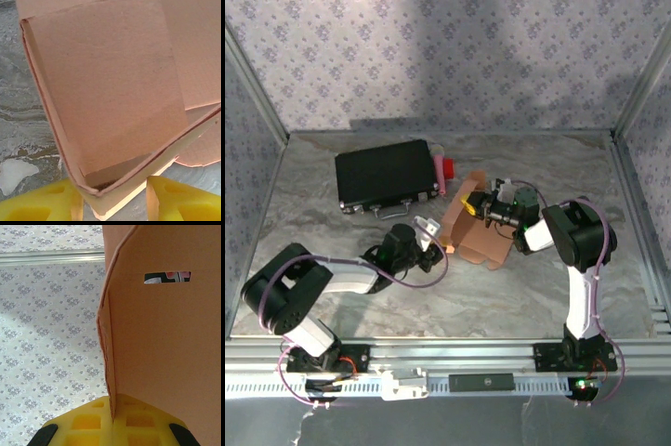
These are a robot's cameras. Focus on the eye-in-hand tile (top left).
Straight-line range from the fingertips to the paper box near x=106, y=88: 4.4 centimeters.
